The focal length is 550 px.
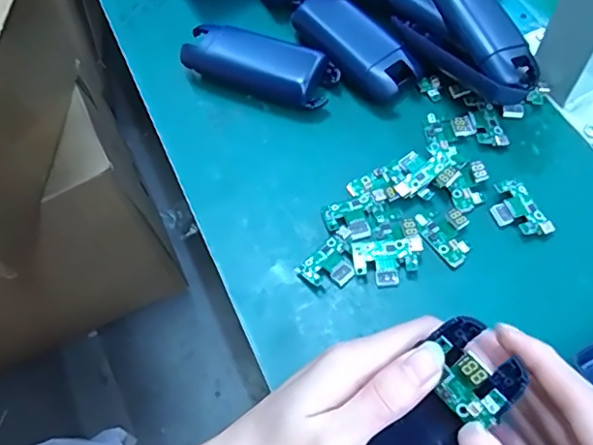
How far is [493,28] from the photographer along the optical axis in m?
0.373

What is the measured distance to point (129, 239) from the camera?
86.4 centimetres

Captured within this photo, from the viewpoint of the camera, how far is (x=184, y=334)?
110.4 cm

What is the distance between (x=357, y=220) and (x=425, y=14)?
6.14 inches

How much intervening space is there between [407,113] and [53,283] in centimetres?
66.8

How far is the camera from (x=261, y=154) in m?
0.379

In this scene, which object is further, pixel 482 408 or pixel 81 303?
pixel 81 303

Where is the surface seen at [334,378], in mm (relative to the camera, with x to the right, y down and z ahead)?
(17, 68, 241)

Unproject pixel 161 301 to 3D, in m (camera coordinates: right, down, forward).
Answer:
(-0.277, 0.162, 1.135)

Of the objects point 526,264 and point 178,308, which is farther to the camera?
point 178,308

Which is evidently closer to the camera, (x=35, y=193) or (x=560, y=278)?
(x=560, y=278)

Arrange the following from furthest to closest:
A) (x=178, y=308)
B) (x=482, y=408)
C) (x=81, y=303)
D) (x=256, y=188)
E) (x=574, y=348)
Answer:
(x=178, y=308)
(x=81, y=303)
(x=256, y=188)
(x=574, y=348)
(x=482, y=408)

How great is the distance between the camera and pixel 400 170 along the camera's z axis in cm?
35.2

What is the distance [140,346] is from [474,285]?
2.995ft

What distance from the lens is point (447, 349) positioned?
23.7 cm

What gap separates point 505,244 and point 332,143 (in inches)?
5.01

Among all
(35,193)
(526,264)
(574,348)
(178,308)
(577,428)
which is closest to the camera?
(577,428)

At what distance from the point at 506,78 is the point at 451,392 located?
22.1 cm

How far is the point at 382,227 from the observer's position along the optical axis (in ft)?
1.118

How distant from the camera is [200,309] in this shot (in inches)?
44.03

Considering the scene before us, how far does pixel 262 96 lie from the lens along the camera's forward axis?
399 millimetres

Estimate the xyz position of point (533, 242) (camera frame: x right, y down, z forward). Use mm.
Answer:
(141, 12, 329)

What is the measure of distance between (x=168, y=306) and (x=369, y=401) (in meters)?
0.951
